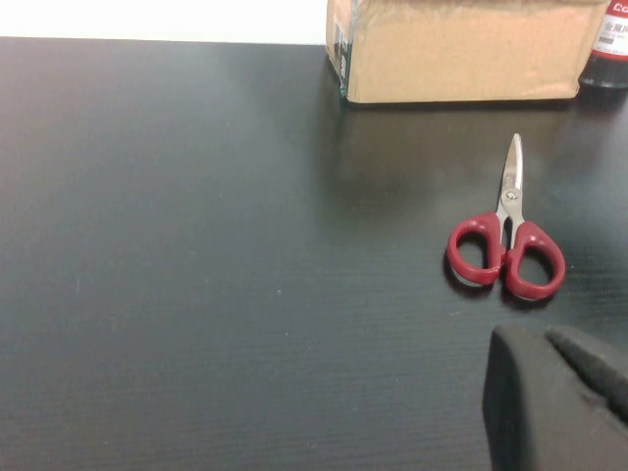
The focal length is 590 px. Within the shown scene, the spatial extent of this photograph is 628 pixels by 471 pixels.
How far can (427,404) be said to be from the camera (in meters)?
0.27

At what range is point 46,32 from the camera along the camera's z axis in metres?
0.53

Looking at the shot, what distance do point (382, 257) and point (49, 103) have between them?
27.2cm

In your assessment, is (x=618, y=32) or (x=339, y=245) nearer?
(x=339, y=245)

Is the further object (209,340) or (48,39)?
(48,39)

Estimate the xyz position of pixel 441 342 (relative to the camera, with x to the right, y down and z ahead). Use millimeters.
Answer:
(64, 46, 292)

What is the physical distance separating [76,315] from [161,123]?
18.5 centimetres

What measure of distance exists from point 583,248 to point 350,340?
165 mm

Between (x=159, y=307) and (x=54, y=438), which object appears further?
(x=159, y=307)

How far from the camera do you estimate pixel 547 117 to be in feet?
1.59

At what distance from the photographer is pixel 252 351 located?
27.8 cm

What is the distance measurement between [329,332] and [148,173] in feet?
0.55

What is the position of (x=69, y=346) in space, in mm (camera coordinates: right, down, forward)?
(-109, 45, 272)

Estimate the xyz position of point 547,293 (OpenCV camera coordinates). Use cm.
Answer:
(12.5, 2.4, 31.7)

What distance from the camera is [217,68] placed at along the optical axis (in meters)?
0.50

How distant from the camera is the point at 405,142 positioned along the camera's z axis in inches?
17.12

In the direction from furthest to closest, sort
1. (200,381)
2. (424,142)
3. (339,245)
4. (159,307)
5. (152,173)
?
(424,142), (152,173), (339,245), (159,307), (200,381)

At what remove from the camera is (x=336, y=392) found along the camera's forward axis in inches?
10.44

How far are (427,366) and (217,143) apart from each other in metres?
0.22

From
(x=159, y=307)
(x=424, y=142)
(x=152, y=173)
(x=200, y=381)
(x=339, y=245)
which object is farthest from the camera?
(x=424, y=142)

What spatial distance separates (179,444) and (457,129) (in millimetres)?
321

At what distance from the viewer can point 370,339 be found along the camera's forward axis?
0.952 feet

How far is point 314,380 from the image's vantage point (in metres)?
0.27
